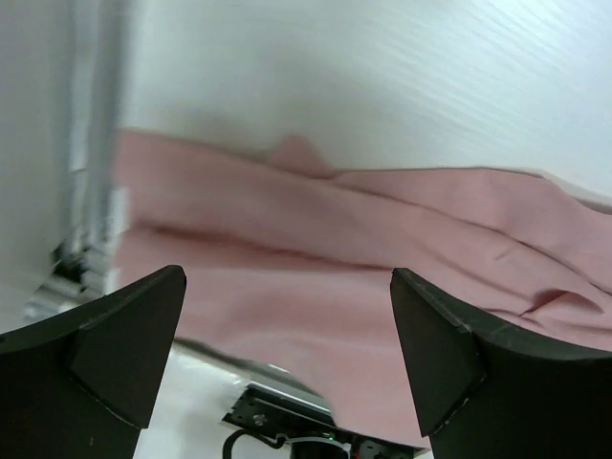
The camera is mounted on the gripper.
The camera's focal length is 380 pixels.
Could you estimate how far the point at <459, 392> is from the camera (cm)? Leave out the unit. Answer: 8.6
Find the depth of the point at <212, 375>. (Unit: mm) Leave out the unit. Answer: 373
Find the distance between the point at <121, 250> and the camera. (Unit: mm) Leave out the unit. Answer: 273
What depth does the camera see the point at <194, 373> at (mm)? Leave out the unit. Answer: 376
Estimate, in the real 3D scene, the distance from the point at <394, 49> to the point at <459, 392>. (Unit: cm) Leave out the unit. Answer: 14.1
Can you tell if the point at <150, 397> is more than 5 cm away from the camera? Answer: Yes
